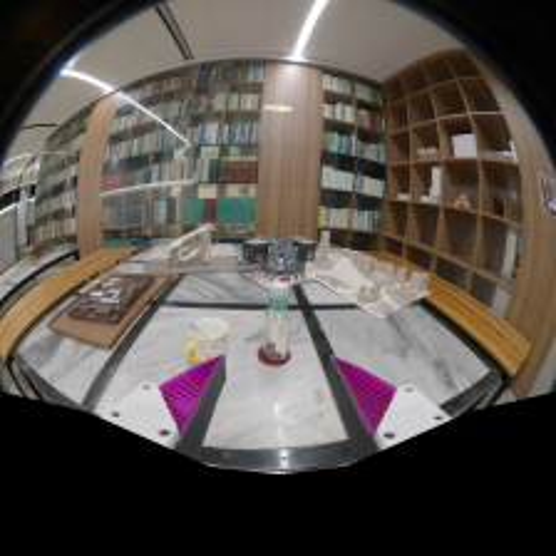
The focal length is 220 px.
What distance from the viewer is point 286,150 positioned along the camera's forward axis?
224.3 centimetres

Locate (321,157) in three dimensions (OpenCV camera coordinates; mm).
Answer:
(560, -1557, 2484)

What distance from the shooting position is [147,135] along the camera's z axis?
195.4cm

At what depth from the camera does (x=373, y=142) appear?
99.97 inches

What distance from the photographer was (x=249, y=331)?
655mm

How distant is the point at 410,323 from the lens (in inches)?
28.16

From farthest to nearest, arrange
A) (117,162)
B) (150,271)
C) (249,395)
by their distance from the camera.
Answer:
(117,162) → (150,271) → (249,395)

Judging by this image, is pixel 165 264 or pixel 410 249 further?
pixel 410 249

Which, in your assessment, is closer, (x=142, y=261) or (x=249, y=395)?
(x=249, y=395)

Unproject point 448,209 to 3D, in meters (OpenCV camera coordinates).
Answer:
(1.653, -0.658, 1.538)

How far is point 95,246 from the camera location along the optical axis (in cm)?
231.1

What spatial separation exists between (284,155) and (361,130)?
1.19 meters

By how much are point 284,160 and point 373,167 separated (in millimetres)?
1374

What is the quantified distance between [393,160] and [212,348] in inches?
120.15

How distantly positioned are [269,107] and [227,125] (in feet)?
1.83

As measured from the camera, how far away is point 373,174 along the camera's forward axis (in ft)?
8.78

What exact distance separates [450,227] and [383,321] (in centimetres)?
176.5

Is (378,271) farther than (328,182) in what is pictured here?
No

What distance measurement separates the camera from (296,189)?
7.918ft

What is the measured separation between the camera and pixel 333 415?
0.37 metres

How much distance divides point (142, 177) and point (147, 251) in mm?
1453

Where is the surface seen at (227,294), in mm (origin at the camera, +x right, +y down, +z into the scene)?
(-217, 71, 901)

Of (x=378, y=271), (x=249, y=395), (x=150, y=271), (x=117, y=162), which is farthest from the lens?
(x=117, y=162)
